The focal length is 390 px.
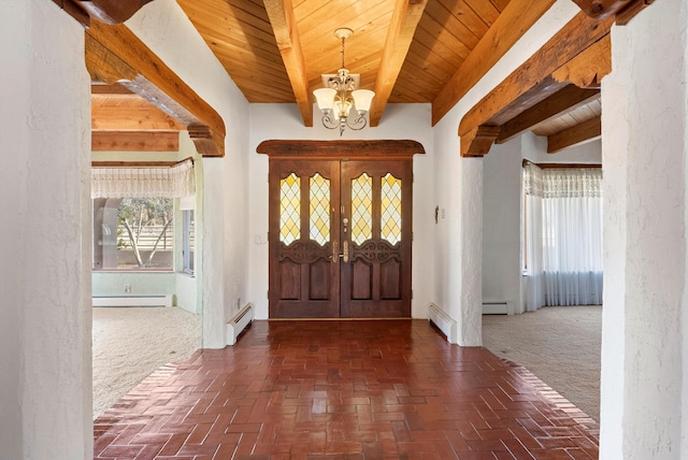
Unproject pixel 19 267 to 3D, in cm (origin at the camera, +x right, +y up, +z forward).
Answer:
(-99, -11, 119)

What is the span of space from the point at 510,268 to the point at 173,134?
5537 millimetres

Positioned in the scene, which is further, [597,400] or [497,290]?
[497,290]

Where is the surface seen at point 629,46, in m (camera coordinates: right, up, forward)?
(1.13, 0.73, 1.55)

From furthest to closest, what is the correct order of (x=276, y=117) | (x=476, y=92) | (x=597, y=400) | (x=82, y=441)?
(x=276, y=117), (x=476, y=92), (x=597, y=400), (x=82, y=441)

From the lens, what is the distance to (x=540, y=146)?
637 centimetres

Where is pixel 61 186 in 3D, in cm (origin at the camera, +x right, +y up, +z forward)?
(-97, 15, 134)

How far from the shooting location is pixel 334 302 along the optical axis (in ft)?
17.4

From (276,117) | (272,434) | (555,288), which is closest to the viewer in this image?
(272,434)

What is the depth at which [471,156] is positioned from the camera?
405 cm

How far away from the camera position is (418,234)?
17.5ft

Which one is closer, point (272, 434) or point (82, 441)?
point (82, 441)

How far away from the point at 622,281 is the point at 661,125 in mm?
647

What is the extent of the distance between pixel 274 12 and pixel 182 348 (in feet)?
11.0

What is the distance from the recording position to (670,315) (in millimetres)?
1351

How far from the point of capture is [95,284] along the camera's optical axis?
6.23 meters

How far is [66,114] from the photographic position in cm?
136

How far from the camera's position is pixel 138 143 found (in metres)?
6.08

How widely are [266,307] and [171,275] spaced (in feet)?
6.34

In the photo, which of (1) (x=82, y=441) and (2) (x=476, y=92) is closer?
(1) (x=82, y=441)

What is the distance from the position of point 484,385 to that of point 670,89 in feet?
8.18

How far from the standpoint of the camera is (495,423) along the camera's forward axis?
8.30 ft

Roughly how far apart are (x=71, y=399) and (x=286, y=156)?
13.7 ft
